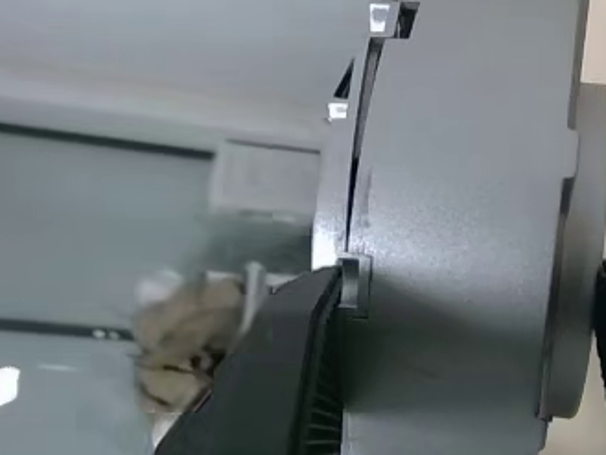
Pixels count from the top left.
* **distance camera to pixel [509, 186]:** 9 cm.
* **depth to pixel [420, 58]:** 9 cm.
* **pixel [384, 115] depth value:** 9 cm.
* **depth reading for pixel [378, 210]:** 9 cm.
